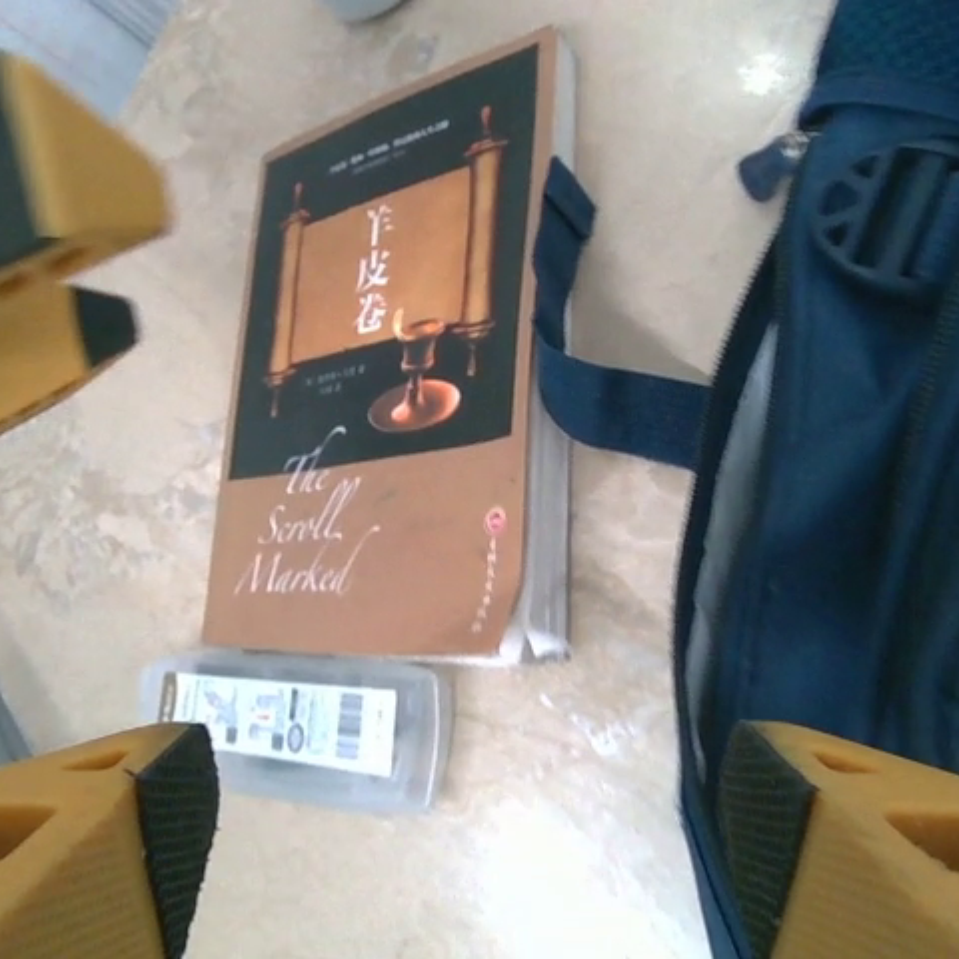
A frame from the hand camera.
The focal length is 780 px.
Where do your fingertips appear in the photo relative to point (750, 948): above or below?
The fingertips appear above point (750, 948) in the photo.

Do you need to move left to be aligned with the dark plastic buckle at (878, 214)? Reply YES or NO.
NO

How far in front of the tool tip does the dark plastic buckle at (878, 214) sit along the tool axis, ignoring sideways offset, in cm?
I'd say 10.5 cm.

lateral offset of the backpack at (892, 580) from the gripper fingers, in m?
Estimate: 0.079 m right.

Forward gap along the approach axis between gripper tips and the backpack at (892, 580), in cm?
5.5 cm from the fingertips.

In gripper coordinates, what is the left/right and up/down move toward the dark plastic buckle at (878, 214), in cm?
It's 8.5 cm right and 5.1 cm up in the gripper's frame.

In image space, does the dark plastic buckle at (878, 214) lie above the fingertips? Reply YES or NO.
YES.

